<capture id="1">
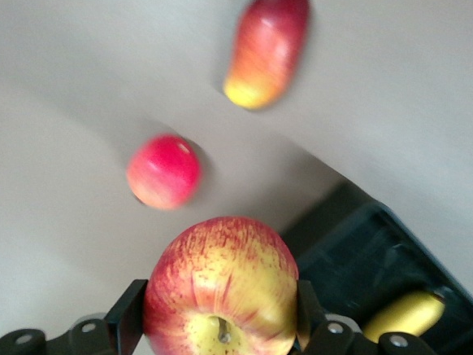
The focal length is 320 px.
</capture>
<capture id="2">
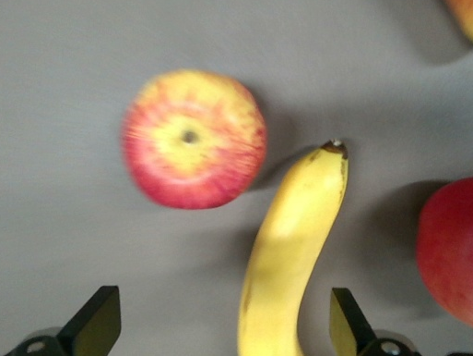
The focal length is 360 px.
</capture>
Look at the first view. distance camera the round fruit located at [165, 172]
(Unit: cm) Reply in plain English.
From where the picture was taken, the round fruit located at [165, 172] is about 31.7 centimetres away.
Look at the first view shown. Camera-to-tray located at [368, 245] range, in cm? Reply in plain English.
The distance from the camera to the tray located at [368, 245] comes out to 40.5 centimetres.
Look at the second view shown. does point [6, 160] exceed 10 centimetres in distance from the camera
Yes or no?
Yes
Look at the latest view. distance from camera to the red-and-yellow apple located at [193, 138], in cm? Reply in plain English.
From the look of it, the red-and-yellow apple located at [193, 138] is 16.6 centimetres from the camera.
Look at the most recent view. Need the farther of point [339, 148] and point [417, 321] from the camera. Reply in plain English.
Depth comparison of point [339, 148] and point [417, 321]: the farther is point [417, 321].
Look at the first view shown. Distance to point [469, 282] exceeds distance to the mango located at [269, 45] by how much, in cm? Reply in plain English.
Relative to the camera, point [469, 282] is deeper than the mango located at [269, 45] by 12.8 centimetres.
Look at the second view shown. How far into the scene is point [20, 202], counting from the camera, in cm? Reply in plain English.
From where the picture was taken, point [20, 202] is about 25.6 centimetres away.
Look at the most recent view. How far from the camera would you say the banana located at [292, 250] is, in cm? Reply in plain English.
The z-distance from the camera to the banana located at [292, 250] is 19.5 centimetres.
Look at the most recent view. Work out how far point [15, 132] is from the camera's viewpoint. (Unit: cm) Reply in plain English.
Along the camera's viewing axis, point [15, 132] is 24.7 centimetres out.
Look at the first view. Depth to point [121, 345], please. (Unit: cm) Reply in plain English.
The photo places point [121, 345] at a depth of 12.3 centimetres.
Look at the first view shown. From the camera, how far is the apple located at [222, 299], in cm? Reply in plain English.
Measured from the camera, the apple located at [222, 299] is 12.4 centimetres away.
